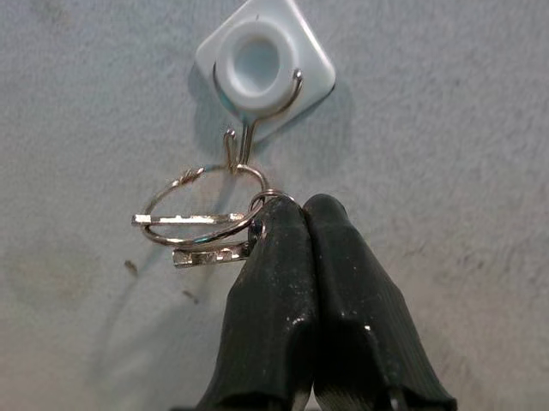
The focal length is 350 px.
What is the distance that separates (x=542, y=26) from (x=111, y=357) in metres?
0.224

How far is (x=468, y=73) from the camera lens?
10.1 centimetres

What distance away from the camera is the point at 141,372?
0.584ft

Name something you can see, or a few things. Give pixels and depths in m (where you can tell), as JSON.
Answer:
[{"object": "key ring", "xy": [200, 206]}, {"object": "hook", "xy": [244, 145], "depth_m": 0.128}]

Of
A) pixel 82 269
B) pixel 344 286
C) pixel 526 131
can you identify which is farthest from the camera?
pixel 82 269

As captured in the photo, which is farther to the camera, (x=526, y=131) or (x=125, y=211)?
(x=125, y=211)

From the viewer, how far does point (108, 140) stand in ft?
0.508

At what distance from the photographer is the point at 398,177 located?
11.4 cm

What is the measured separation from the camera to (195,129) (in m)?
0.135

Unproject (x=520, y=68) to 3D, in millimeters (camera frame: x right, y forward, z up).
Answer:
(69, 96, 37)

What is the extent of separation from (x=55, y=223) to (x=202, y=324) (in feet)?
0.312

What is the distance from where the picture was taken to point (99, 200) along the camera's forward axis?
0.164 meters

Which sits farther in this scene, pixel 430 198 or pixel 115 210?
pixel 115 210

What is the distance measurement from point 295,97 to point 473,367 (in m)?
0.110

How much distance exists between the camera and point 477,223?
0.354 ft

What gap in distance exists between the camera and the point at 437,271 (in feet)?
0.378

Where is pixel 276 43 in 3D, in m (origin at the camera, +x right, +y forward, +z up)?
(0.001, 0.111, 0.051)

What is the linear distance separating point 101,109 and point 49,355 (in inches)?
5.93
